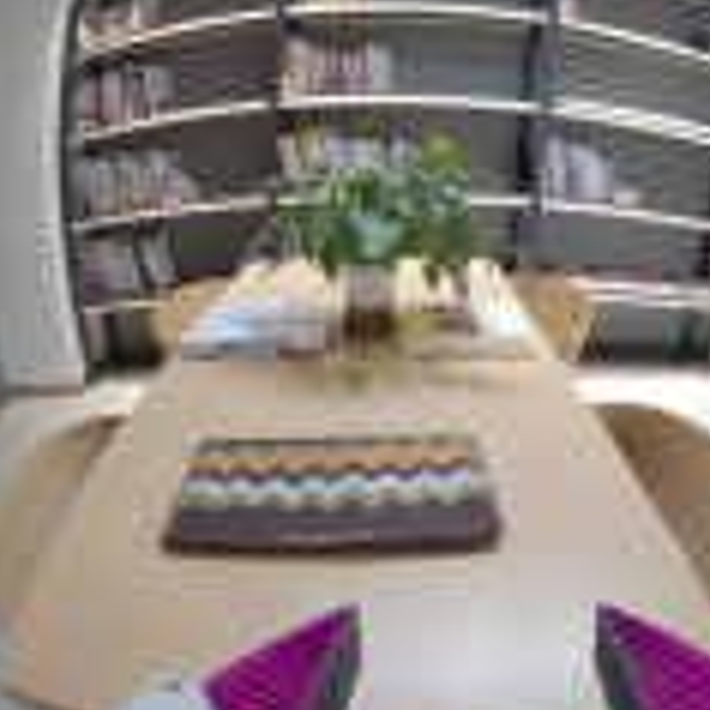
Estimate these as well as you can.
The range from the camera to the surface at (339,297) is 116.8 cm.
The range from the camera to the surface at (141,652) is 38.4 cm.
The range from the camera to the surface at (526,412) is 70.4 cm.
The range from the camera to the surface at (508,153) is 224.9 cm.
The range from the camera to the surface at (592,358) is 248.3 cm.
